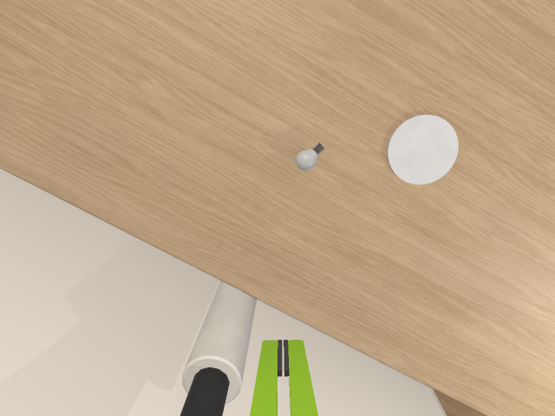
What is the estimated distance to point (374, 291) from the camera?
472mm

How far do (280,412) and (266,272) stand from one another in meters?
0.322

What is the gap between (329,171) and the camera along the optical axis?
430 mm

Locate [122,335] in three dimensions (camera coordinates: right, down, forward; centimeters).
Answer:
(-27.2, 22.5, 58.9)

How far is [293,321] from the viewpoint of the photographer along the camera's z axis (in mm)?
917

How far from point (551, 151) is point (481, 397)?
374 mm

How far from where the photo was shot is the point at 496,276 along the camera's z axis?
0.460 meters

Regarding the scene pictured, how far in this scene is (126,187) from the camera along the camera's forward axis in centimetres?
44.4

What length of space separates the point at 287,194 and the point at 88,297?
0.451 m

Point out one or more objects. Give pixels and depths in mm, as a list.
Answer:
- bulb (309, 158): 402 mm
- coaster (422, 149): 415 mm

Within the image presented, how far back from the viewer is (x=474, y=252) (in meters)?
0.452

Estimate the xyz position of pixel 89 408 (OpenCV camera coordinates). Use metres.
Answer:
(-0.255, 0.273, 0.455)

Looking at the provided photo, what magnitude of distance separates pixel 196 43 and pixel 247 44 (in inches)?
2.39

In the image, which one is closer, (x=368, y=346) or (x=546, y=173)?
(x=546, y=173)

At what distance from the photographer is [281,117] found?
0.414 m

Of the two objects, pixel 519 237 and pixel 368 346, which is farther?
pixel 368 346

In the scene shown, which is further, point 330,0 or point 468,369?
point 468,369

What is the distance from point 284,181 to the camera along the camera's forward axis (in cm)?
43.5
